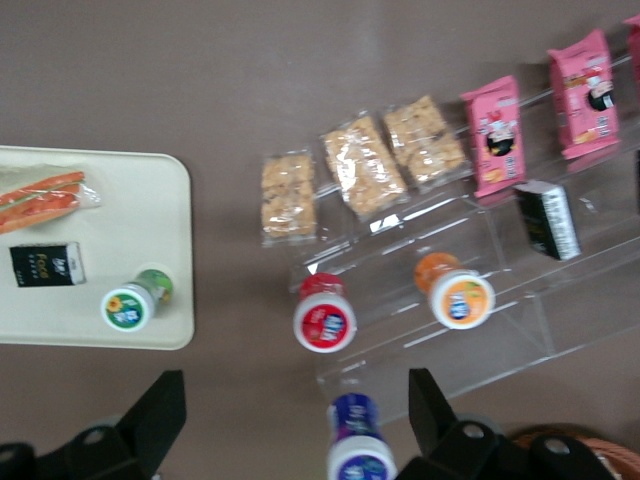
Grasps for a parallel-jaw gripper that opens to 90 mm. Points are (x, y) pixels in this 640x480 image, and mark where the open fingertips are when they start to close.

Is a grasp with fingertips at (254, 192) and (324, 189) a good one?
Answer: Yes

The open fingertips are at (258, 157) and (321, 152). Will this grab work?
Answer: No

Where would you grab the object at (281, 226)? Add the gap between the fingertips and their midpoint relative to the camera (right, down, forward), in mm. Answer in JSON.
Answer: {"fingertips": [[256, 197], [324, 196]], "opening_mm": 83, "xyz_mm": [-42, -53, 471]}

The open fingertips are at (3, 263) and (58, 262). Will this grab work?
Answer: No

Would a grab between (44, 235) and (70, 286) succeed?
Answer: No

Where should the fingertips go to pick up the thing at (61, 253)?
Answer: [[18, 235], [51, 290]]

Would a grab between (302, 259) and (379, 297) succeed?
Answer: No

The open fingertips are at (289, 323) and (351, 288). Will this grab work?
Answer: Yes

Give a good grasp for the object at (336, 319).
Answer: [[285, 313], [362, 311]]

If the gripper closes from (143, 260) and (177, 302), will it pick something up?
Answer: No

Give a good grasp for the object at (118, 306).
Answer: [[114, 277], [158, 323]]

